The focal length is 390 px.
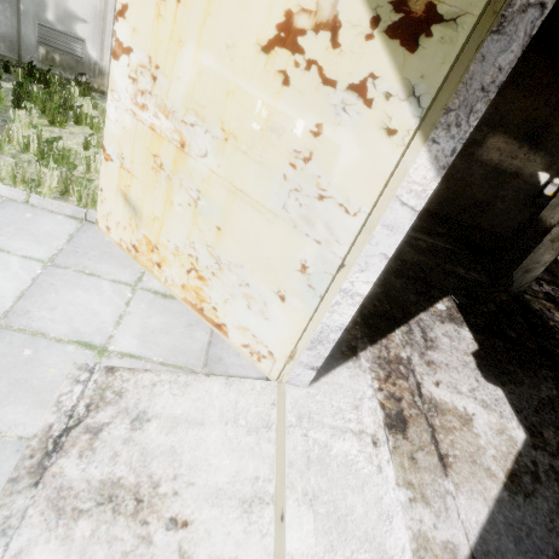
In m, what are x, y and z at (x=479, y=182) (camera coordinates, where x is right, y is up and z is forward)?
(4.74, 2.32, 9.07)

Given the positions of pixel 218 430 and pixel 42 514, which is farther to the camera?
pixel 218 430

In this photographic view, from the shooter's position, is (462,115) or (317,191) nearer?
(462,115)

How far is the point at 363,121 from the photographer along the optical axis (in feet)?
8.04

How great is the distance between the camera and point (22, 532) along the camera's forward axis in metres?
2.61

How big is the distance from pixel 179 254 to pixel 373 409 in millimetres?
2520

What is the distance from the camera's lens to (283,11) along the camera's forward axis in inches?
97.7

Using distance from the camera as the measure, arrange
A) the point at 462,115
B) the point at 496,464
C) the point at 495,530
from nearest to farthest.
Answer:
the point at 462,115
the point at 495,530
the point at 496,464

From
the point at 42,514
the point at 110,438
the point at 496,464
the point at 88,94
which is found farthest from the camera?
the point at 88,94

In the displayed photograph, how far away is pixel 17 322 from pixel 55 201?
80.5 inches

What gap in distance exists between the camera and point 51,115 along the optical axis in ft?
22.4

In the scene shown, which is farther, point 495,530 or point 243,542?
point 495,530

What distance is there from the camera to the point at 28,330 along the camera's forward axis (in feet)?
12.4

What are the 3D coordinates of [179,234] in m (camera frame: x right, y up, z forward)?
(-0.98, 0.45, 3.80)

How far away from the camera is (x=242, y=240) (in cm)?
337

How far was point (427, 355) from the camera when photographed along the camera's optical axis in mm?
5000

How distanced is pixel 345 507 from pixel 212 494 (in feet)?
3.47

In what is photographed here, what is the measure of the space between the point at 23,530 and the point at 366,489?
251 centimetres

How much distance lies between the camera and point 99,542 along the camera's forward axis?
2.63m

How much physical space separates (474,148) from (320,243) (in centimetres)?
745

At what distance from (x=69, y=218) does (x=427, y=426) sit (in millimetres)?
5103

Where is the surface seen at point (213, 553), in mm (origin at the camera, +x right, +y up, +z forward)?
(-441, -1833, 2667)

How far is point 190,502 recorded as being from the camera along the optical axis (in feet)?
9.48
